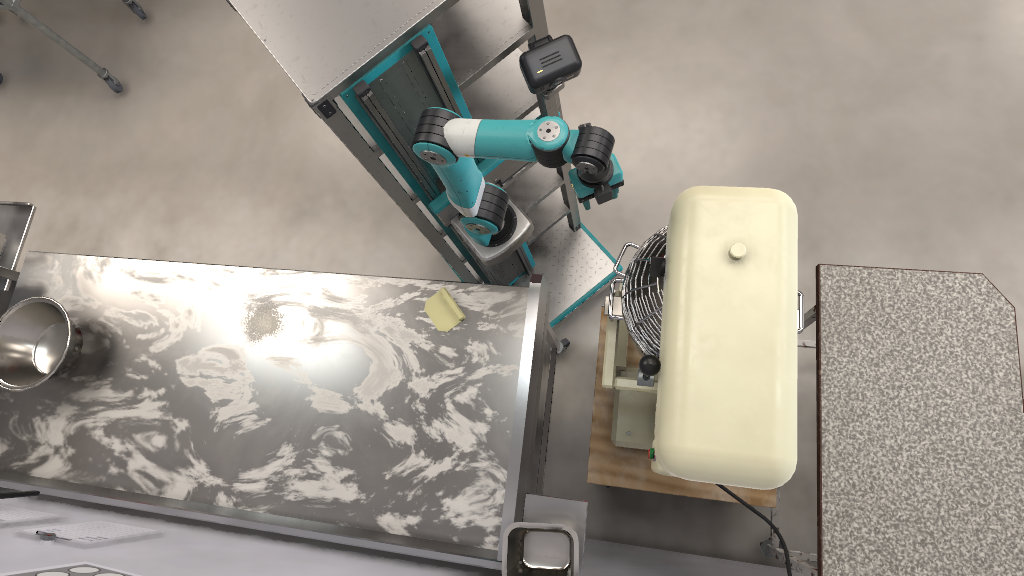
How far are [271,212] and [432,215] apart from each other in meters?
1.666

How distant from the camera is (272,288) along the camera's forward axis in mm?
1933

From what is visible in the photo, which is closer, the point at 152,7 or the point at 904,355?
the point at 904,355

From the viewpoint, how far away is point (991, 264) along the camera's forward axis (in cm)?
240.0

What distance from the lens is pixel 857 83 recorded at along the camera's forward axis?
269.7cm

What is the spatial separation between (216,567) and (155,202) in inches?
99.50

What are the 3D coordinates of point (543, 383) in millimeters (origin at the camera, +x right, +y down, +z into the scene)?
(134, 405, 2575)

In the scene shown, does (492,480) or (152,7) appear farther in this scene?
(152,7)

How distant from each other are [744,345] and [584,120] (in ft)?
6.702

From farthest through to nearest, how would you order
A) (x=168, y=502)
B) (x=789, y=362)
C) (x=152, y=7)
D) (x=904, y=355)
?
(x=152, y=7) → (x=168, y=502) → (x=904, y=355) → (x=789, y=362)

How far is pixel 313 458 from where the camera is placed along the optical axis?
1.759 m

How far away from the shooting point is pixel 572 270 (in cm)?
254.1

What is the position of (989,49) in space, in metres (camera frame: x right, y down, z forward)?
(2.073, -1.035, 2.636)

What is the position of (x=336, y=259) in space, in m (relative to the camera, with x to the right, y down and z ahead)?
(-0.839, -0.136, 2.904)

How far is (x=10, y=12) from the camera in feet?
12.333

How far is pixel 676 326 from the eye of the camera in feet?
3.557

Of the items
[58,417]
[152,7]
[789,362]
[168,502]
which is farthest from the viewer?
[152,7]

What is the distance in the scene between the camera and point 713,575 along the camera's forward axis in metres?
1.891

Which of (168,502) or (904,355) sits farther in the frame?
(168,502)

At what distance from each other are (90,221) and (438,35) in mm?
2760

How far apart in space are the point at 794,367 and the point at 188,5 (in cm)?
385.3

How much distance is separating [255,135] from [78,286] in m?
1.380

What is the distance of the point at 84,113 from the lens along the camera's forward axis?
11.253 ft
